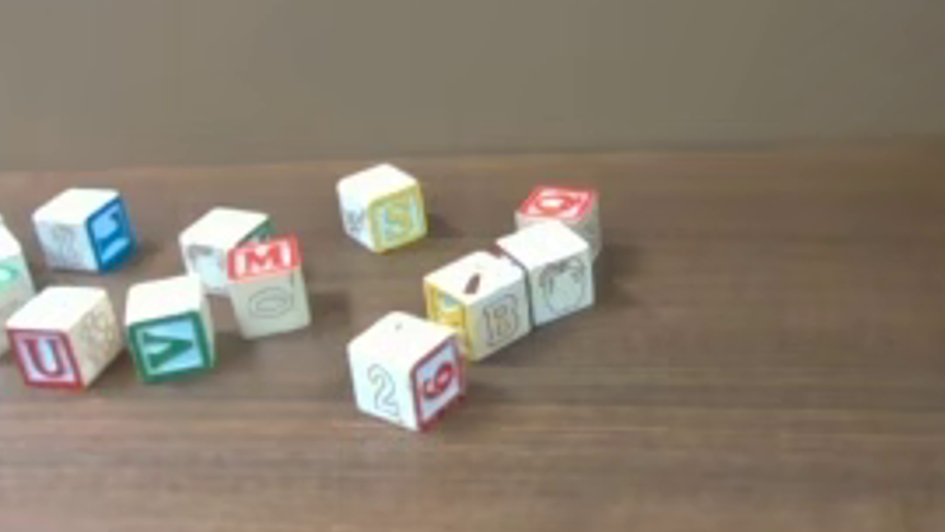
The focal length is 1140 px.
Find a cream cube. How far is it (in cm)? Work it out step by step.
Position in the image: (404, 355)
Edge pixels: (347, 351), (463, 390)
Apparent size = sqrt((463 - 347)^2 + (390 - 351)^2) = 122 px
Real size ≈ 4.6 cm
Depth = focal length * real size / apparent size = 1140 * 4.6 / 122 = 43.0 cm
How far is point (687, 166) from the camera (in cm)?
61.1
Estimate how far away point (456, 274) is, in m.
0.459
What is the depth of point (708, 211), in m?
0.557
